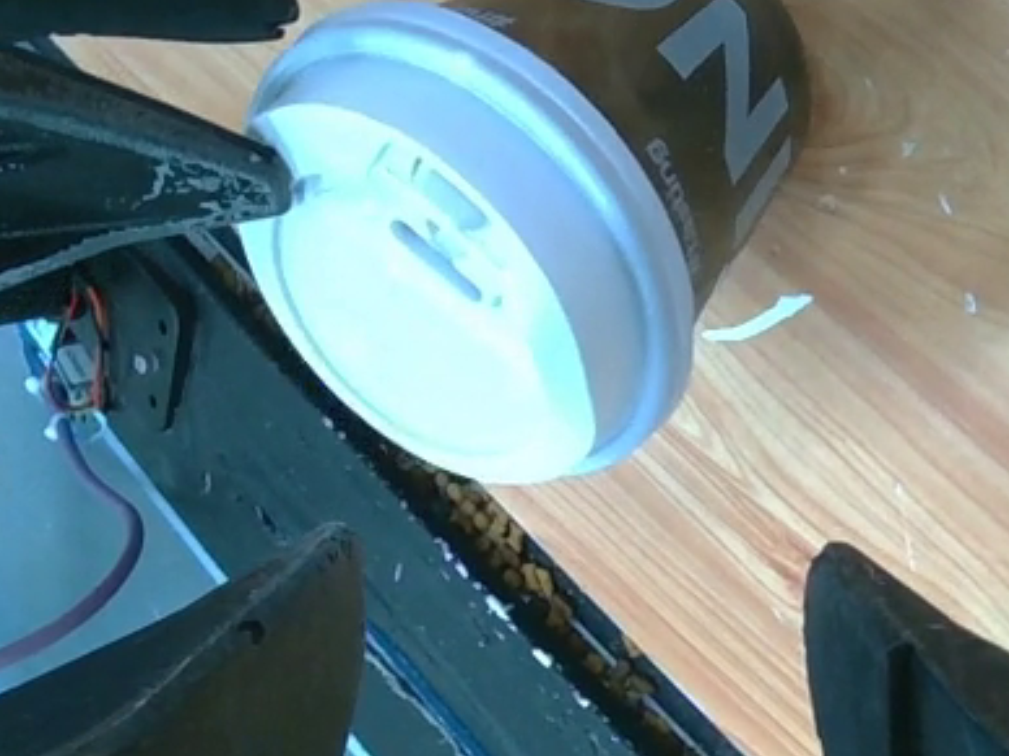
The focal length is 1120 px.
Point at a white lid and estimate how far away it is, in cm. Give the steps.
Position in the image: (471, 274)
Edge pixels: (278, 64), (649, 436)
Size in the image = sqrt((649 - 278)**2 + (436 - 64)**2) = 525 px
Physical size ~ 8.4 cm
Depth = focal length * physical size / size in the image = 1120 * 8.4 / 525 = 17.9 cm
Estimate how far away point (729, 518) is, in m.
0.294
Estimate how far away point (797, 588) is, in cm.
28.4
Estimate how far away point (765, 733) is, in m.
0.305
